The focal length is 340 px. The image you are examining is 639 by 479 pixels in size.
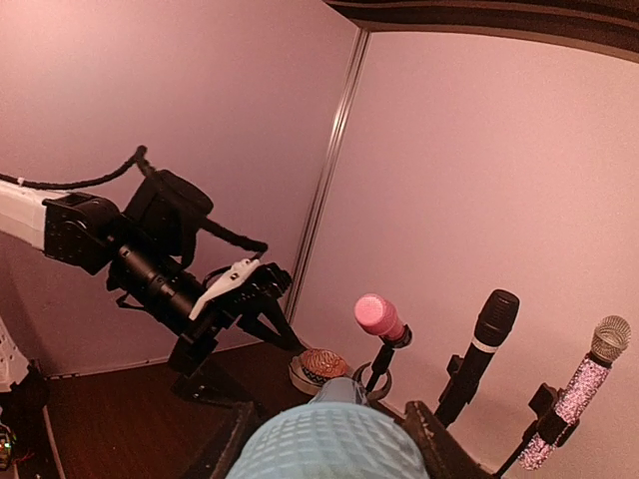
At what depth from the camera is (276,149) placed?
0.81 metres

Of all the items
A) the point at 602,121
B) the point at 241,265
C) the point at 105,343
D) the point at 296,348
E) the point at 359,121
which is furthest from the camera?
the point at 359,121

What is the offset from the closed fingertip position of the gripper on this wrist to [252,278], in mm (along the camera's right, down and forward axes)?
(-56, -23, 158)

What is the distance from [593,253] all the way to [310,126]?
2.398ft

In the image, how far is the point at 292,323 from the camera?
41.29 inches

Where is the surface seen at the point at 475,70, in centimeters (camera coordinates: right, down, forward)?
(35.0, -38.5, 66.6)

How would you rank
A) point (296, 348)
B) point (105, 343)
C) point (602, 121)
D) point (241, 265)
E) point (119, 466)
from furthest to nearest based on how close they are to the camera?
1. point (105, 343)
2. point (602, 121)
3. point (119, 466)
4. point (296, 348)
5. point (241, 265)

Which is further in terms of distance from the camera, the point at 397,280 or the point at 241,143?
the point at 397,280

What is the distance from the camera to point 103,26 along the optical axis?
425 mm

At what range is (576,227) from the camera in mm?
535

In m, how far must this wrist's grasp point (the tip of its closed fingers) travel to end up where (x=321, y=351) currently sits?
0.79

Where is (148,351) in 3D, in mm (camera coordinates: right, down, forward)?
(-436, 284, 730)

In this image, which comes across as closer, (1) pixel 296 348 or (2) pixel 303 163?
(1) pixel 296 348

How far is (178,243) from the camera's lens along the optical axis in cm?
29.3

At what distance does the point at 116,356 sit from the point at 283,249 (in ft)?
1.75

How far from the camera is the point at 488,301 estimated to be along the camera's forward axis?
1.180 ft

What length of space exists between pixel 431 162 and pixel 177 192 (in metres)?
0.62

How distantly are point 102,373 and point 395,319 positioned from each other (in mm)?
625

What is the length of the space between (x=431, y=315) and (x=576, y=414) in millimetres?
450

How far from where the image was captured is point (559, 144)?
0.55m

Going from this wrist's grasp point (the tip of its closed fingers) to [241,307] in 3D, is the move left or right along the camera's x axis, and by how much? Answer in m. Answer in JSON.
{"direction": "left", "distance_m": 0.069}

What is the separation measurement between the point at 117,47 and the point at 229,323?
0.53 metres

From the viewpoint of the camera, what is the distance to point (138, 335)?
69.8 cm

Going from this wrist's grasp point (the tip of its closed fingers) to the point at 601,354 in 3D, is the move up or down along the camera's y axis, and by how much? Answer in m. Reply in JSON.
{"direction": "down", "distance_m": 0.084}

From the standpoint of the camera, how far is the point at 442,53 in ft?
2.36

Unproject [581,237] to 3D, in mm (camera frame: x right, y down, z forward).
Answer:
(500, 0, 528)
